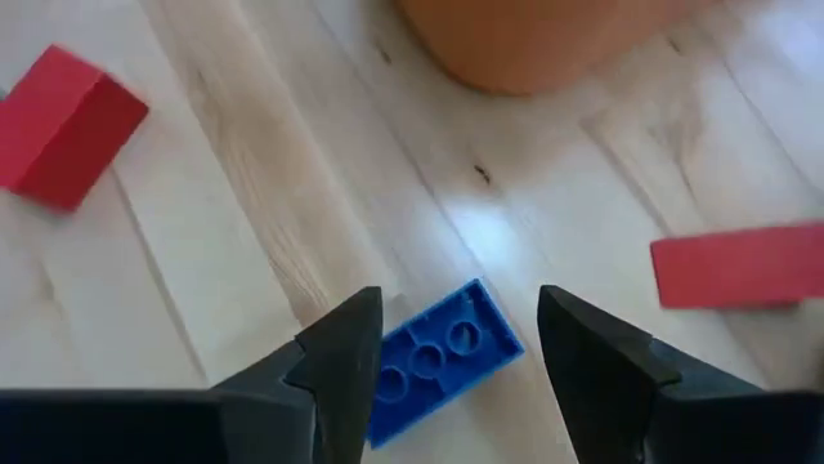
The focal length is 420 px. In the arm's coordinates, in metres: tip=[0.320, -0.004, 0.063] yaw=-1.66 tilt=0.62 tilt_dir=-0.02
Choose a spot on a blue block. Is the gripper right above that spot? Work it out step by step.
Blue block: pixel (443, 355)
Spot straight below the gripper: (451, 317)
Error right in the picture ~ -0.003 m
Error up in the picture ~ -0.012 m
Picture right, in the arm's axes = (cos(yaw), sin(yaw)) = (cos(-1.66), sin(-1.66)) = (-0.089, -0.996)
Picture up, in the arm's axes = (-sin(yaw), cos(yaw)) = (0.996, -0.089)
Move = error right * picture right + error up * picture up = -0.003 * (-0.089, -0.996) + (-0.012) * (0.996, -0.089) = (-0.012, 0.004) m
New position = tip + move = (0.320, -0.004) + (-0.012, 0.004) = (0.308, 0.000) m
Length of the move = sqrt((-0.012)**2 + 0.004**2) = 0.013 m
Lined up (within 0.02 m)? 0.013 < 0.02, so yes
